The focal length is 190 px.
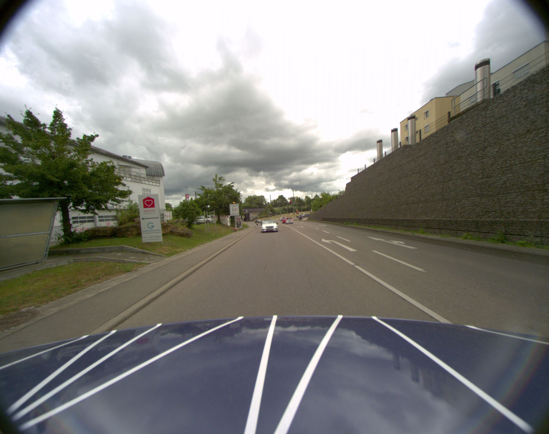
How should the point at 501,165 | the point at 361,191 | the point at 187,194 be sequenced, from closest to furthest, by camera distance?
the point at 501,165
the point at 361,191
the point at 187,194

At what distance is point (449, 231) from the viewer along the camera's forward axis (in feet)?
30.4

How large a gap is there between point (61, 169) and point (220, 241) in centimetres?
882

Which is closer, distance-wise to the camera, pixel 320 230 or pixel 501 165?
pixel 501 165

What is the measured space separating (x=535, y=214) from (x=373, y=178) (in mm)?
13610

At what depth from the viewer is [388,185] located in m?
15.9

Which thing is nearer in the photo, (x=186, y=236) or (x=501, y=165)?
(x=501, y=165)

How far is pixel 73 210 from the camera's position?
9.94 meters

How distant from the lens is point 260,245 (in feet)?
38.5

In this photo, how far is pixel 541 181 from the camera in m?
6.10

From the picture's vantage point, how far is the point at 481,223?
25.7ft

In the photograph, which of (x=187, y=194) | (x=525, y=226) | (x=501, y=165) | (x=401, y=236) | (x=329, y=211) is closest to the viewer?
(x=525, y=226)

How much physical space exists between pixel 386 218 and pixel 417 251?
28.6ft

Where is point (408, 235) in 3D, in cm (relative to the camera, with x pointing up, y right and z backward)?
(-102, 812, -1181)

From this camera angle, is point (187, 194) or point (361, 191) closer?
point (361, 191)

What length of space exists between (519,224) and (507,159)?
245 cm

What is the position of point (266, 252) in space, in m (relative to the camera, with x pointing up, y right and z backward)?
(-1.61, -0.41, -9.21)

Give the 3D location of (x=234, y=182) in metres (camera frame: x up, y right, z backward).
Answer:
(6.35, -7.26, -33.74)

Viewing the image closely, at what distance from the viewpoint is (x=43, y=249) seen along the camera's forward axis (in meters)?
6.87

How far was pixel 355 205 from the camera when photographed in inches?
936

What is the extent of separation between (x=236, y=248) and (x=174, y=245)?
352cm

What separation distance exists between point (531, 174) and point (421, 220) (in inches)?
217

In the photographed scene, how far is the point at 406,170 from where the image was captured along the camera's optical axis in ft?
44.4
